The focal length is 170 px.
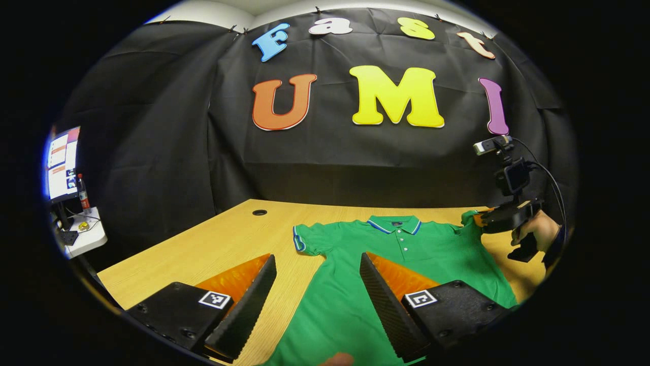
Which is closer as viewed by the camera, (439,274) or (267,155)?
(439,274)

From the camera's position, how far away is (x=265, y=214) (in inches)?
20.79

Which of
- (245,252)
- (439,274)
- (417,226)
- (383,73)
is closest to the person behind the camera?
(439,274)

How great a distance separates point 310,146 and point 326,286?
0.518 metres

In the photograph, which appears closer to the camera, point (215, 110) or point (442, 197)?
point (442, 197)

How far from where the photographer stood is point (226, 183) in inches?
27.01

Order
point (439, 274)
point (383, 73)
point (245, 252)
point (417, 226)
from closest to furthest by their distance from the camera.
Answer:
point (439, 274)
point (245, 252)
point (417, 226)
point (383, 73)

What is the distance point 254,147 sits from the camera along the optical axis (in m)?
0.633

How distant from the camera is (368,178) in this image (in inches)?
22.10

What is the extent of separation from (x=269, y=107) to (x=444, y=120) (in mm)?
704

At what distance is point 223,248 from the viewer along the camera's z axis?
12.55 inches

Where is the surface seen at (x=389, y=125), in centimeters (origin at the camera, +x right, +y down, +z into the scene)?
(23.0, -23.8, 50.5)

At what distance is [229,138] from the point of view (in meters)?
0.632

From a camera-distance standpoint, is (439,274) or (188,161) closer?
(439,274)

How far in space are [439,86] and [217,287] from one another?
791mm

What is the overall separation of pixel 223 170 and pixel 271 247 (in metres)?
0.544

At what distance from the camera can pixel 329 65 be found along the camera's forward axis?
528 mm

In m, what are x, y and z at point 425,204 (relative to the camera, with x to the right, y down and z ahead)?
(0.387, 0.081, 0.530)

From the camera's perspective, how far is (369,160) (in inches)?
21.42

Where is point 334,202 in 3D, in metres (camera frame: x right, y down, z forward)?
(0.039, 0.075, 0.623)

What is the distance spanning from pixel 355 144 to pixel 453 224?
462mm

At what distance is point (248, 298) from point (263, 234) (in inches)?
14.46

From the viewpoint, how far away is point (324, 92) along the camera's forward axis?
21.89 inches
